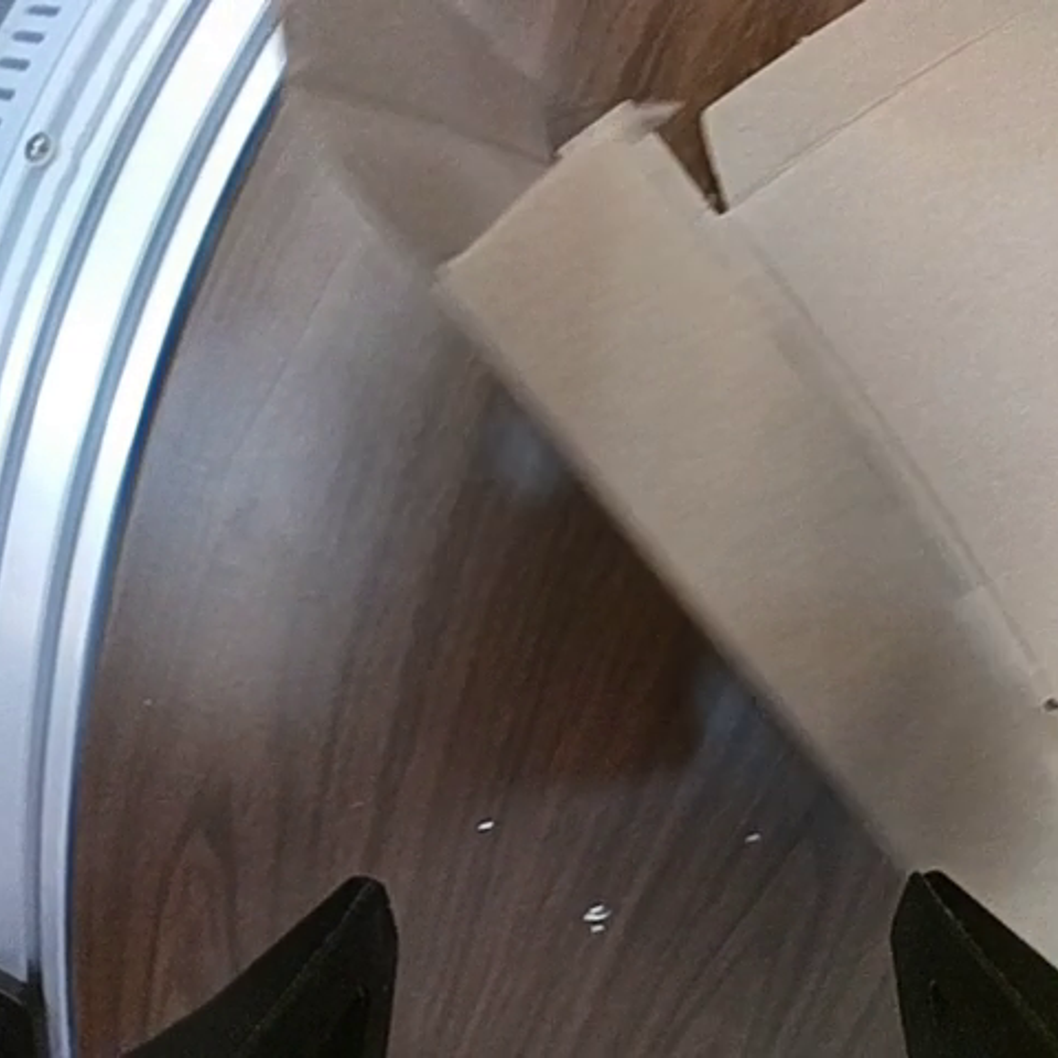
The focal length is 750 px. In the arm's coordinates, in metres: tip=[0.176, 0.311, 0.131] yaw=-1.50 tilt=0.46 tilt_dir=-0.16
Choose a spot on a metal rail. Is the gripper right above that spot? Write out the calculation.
Metal rail: pixel (7, 441)
Spot straight below the gripper: (597, 729)
Error right in the picture ≈ -0.185 m
Error up in the picture ≈ 0.085 m
Picture right, in the arm's axes = (cos(yaw), sin(yaw)) = (cos(-1.50), sin(-1.50)) = (0.071, -0.997)
Picture up, in the arm's axes = (-sin(yaw), cos(yaw)) = (0.997, 0.071)
Move = error right × picture right + error up × picture up = -0.185 × (0.071, -0.997) + 0.085 × (0.997, 0.071) = (0.072, 0.190) m
Target = tip + move = (0.176, 0.311) + (0.072, 0.190) = (0.248, 0.501) m
Length of the move = √(0.072² + 0.190²) = 0.203 m
Lined up (within 0.02 m)? 0.203 ≥ 0.02, so no
